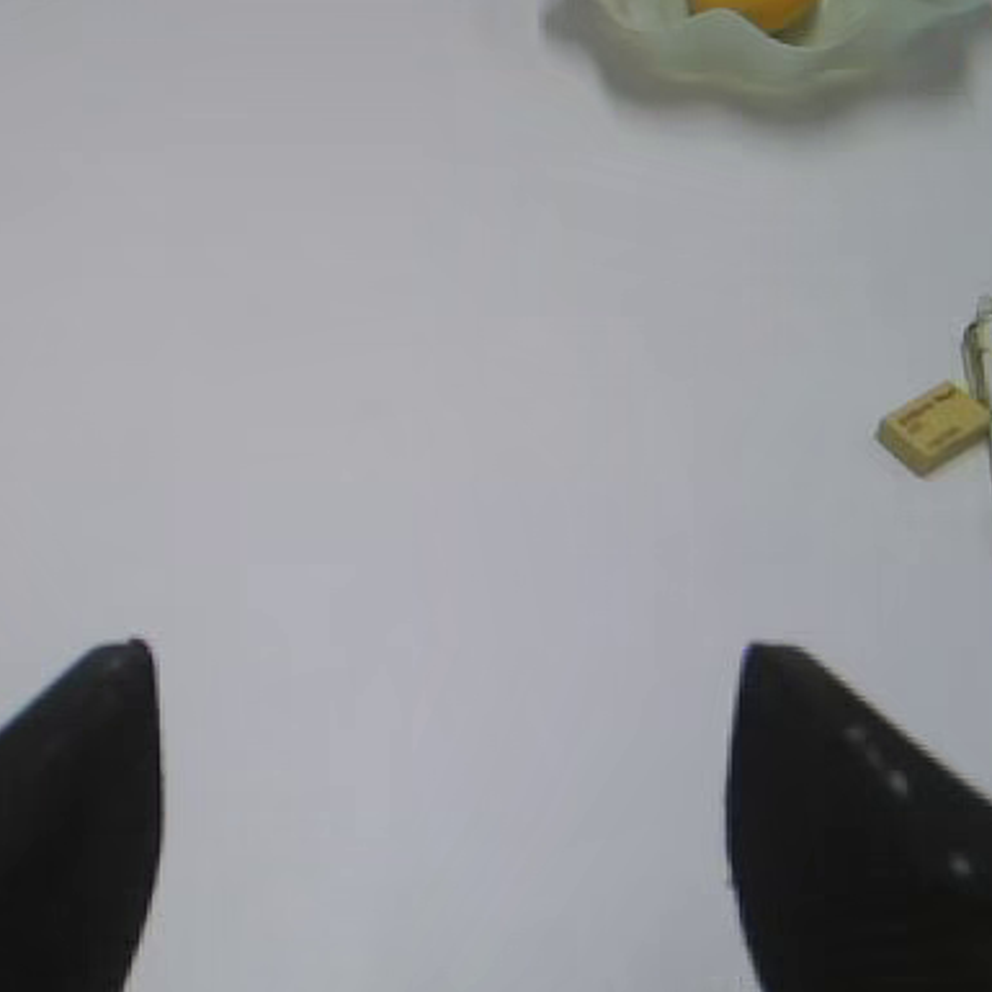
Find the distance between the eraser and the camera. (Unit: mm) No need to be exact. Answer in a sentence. It's about 429 millimetres away.
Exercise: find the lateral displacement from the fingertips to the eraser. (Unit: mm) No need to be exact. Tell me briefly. For the eraser: 172 millimetres to the right.
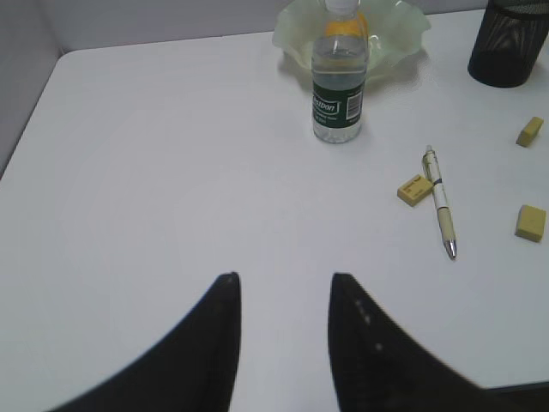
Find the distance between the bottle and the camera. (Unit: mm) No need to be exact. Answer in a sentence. It's about 428 millimetres away.
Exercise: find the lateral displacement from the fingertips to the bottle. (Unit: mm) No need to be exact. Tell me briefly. For the bottle: 62 millimetres to the right.
